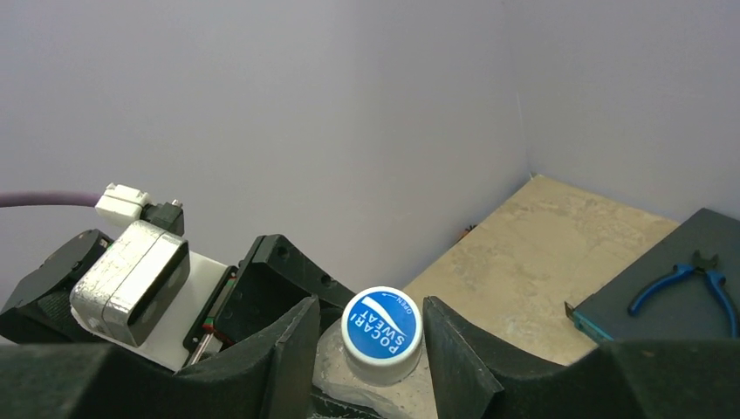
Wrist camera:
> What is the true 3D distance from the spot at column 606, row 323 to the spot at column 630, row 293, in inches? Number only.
2.5
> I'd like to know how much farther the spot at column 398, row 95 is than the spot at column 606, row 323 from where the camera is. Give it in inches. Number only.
4.7
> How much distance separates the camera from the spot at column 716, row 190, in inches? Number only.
22.9
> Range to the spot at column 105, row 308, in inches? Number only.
5.7
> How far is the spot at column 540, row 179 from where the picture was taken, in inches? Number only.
34.4
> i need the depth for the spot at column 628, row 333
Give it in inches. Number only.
20.5
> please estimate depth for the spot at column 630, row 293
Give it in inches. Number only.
22.0
